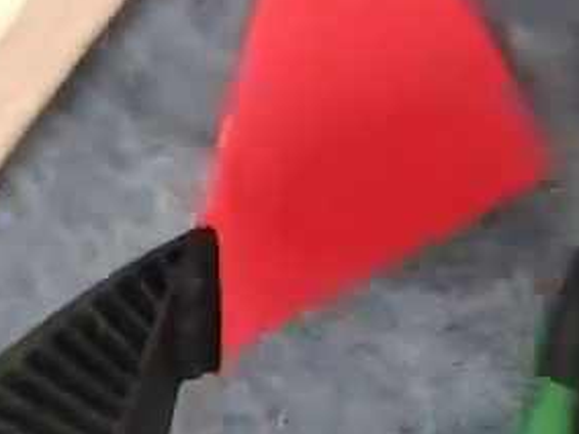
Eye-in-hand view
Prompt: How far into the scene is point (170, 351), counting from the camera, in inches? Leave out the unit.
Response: 4.4

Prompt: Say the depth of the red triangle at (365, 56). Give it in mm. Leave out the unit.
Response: 131

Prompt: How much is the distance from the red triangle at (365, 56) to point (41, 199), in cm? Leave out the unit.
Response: 5.5

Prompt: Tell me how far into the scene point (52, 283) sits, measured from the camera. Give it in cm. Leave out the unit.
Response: 14.9

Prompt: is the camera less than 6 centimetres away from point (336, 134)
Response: no

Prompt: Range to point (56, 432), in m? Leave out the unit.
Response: 0.091

